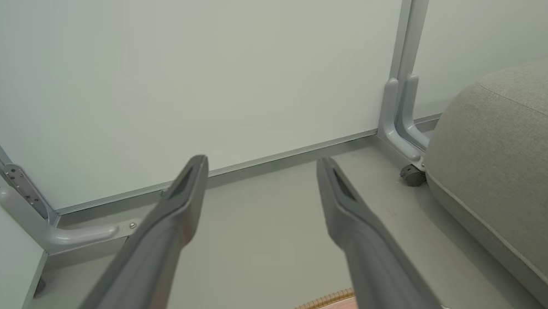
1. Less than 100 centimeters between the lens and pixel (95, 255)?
Yes.
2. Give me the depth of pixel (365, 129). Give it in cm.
81.3 centimeters.
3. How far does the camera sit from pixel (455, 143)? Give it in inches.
20.9 inches.
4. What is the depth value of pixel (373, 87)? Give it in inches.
28.9 inches.
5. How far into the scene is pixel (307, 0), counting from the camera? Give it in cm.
55.2 centimeters.
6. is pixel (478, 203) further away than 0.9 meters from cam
No.
